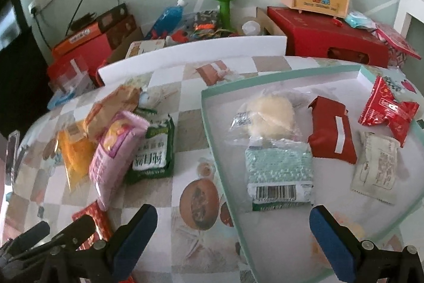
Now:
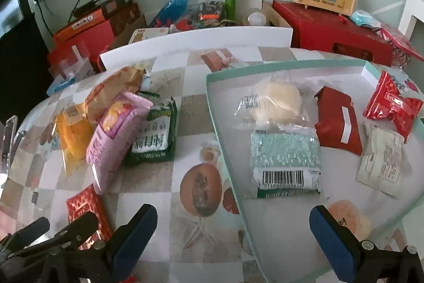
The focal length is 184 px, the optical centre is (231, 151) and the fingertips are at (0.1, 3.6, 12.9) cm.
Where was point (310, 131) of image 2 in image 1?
[302, 145]
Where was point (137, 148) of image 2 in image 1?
[137, 166]
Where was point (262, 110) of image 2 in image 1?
[254, 126]
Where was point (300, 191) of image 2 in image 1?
[293, 204]
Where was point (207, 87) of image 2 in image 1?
[202, 103]
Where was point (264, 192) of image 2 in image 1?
[258, 206]
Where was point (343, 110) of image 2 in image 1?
[336, 119]
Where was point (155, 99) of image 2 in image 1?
[153, 115]
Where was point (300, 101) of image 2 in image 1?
[292, 115]
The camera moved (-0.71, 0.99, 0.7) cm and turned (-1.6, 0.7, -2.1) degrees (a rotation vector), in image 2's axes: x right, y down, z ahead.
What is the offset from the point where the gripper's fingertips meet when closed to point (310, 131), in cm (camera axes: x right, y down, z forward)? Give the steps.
Same point in image 1: (302, 145)
Lens distortion: too large to triangulate
Depth by eye ≈ 15.5 cm
Right of the camera ≈ 7.1 cm
Down from the camera ≈ -1.9 cm
Offset = (right, down, depth) − fingertips = (7.1, -1.9, 15.5) − (0.1, 3.6, 12.9) = (7.0, -5.5, 2.6) cm
If I closed now, would that point be between the fingertips? no
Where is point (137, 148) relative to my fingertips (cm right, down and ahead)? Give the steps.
Same point in image 1: (137, 166)
Lens distortion: too large to triangulate
Depth by eye ≈ 16.7 cm
Right of the camera ≈ -9.4 cm
Down from the camera ≈ -0.3 cm
Offset = (right, down, depth) − fingertips = (-9.4, -0.3, 16.7) − (0.1, 3.6, 12.9) = (-9.5, -3.9, 3.8) cm
If I closed now, would that point be between the fingertips? no
